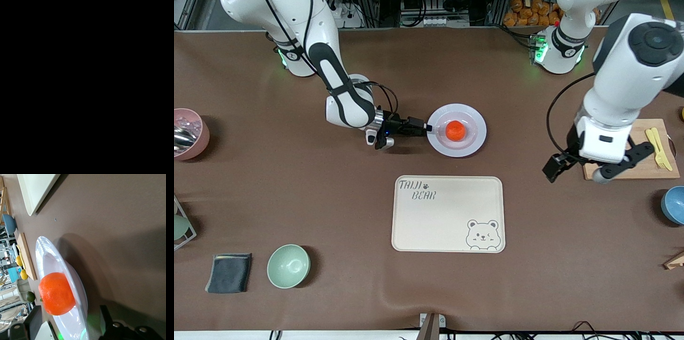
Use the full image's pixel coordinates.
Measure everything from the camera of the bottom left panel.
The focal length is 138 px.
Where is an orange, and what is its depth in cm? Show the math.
Position in the image: (56, 293)
Edge pixels: (48, 274), (63, 314)
Size in the image = √((63 - 48)² + (314 - 274)²) = 43 px
Actual size ≈ 6.9 cm
Distance = focal length × actual size / size in the image = 138 × 6.9 / 43 = 22.1 cm
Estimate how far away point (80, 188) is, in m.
0.16
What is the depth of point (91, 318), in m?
0.23
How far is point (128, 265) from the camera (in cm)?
12.5
